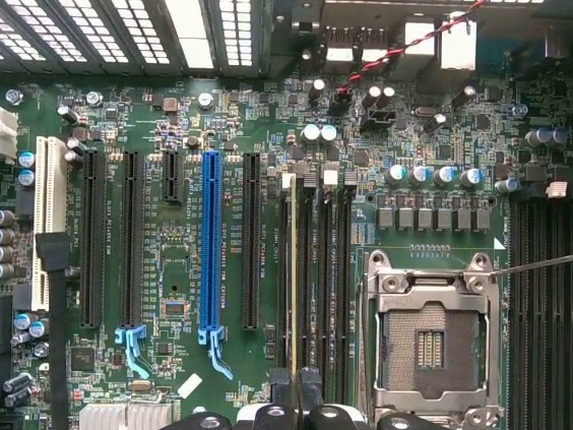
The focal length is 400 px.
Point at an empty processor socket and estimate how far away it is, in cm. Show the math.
Location: (432, 346)
Edges: (375, 346), (500, 342)
Span in pixels = sqrt((500 - 375)^2 + (346 - 342)^2) = 125 px
True span: about 6.8 cm
Distance from the camera = focal length * true span / span in pixels = 400 * 6.8 / 125 = 21.8 cm
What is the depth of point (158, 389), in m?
0.208
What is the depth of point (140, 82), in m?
0.212
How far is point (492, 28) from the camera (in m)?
0.195
